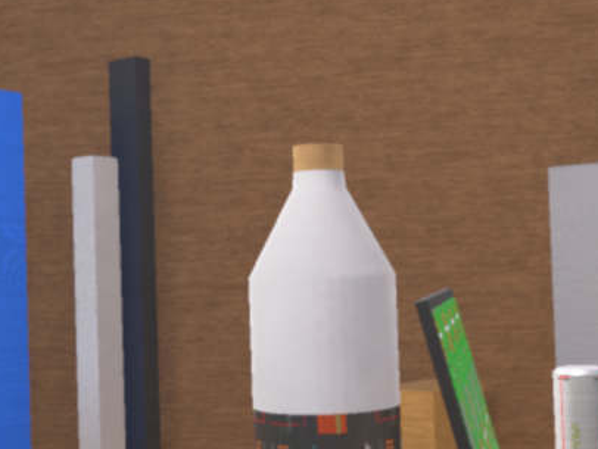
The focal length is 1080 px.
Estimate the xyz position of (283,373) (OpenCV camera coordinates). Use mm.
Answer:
(-9, 85, 614)

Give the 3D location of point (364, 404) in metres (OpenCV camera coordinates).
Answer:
(0.037, 0.102, 0.611)

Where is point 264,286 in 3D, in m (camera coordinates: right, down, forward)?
(-0.020, 0.036, 0.625)

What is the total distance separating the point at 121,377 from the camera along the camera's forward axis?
2600 mm

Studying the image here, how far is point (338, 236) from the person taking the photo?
0.623 meters

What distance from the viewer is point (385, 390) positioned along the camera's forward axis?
2.039 ft

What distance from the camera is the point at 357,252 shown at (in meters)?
0.622

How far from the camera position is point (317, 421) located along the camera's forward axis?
0.606 meters

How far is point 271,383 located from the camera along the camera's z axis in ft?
2.033

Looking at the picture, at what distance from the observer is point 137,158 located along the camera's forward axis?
2930 millimetres

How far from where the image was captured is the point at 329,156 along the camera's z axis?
64.2 centimetres

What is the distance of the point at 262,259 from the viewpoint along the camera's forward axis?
0.638 m
